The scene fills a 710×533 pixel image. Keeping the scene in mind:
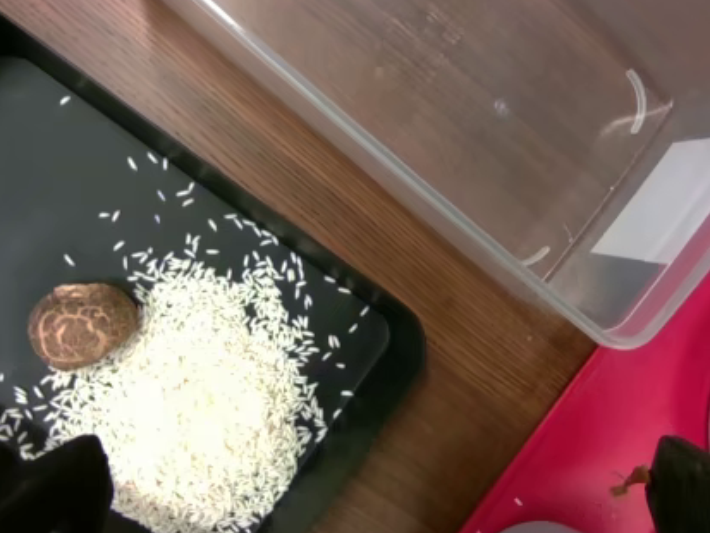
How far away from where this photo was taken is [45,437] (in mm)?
291

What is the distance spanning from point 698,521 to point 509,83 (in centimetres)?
28.4

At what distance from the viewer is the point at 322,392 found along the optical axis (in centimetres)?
31.1

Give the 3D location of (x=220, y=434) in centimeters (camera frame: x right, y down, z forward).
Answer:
(-7.2, 9.0, 30.4)

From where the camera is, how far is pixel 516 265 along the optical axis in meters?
0.22

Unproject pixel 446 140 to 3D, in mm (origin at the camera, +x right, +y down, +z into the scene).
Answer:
(52, -72, 317)

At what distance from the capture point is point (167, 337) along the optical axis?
0.30 meters

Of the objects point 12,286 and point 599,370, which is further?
point 599,370

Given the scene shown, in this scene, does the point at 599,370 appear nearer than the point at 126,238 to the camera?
No

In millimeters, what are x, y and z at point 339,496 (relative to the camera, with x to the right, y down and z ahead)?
(-8, 130, 316)

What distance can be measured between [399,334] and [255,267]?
0.290 feet

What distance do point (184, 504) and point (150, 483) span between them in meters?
0.02

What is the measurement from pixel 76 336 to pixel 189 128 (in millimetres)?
118

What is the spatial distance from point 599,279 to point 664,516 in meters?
0.21

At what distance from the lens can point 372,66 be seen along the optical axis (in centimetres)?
31.0

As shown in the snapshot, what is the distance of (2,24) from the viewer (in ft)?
0.91

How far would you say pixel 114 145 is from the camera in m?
0.29

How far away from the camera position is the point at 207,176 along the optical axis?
293 millimetres

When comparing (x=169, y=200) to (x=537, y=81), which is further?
(x=537, y=81)

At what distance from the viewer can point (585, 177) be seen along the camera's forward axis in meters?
0.33

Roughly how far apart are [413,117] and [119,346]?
0.20m
